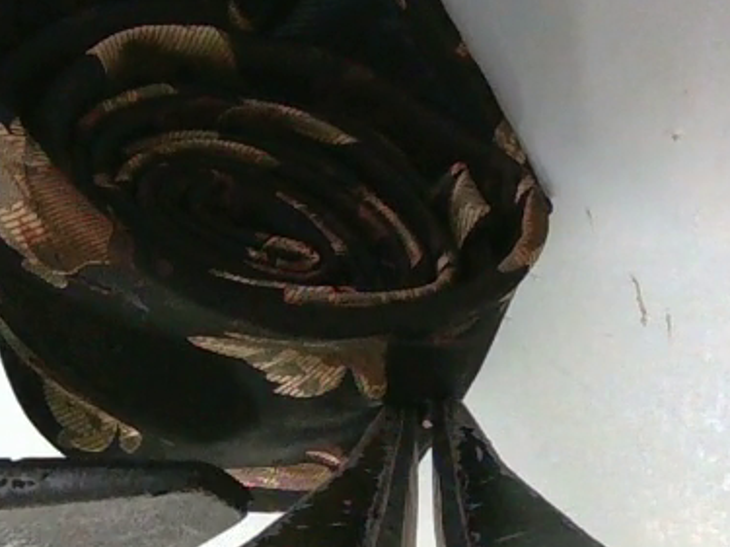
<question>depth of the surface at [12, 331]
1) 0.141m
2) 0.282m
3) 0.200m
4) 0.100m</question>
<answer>1</answer>
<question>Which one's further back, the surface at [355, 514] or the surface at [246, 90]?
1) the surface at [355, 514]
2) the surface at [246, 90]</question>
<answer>2</answer>
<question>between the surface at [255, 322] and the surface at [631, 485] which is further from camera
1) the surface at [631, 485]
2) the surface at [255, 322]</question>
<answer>1</answer>
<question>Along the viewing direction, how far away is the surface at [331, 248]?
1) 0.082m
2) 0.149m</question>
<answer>2</answer>
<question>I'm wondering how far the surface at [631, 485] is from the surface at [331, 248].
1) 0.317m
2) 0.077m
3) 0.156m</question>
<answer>2</answer>
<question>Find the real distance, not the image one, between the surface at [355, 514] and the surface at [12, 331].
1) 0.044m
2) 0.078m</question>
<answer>2</answer>
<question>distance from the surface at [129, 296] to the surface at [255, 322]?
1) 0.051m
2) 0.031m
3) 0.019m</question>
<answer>3</answer>
